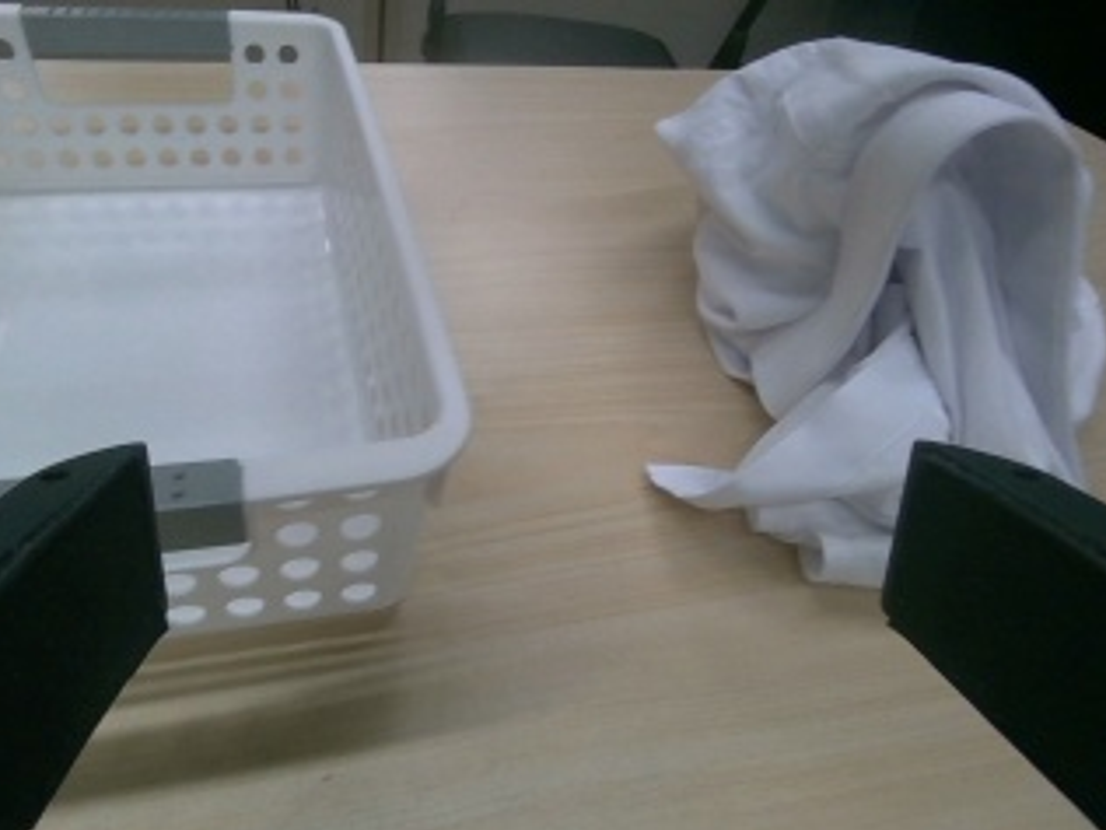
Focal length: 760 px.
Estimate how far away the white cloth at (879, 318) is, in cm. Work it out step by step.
Physical span ≈ 16.0 cm
Edges: (871, 584), (888, 48)
Apparent span = √((888 - 871)² + (584 - 48)²) = 536 px
Depth = focal length · physical span / apparent span = 760 · 16.0 / 536 = 22.7 cm
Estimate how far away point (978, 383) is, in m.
0.207
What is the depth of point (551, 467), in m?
0.252
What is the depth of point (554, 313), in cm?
31.4
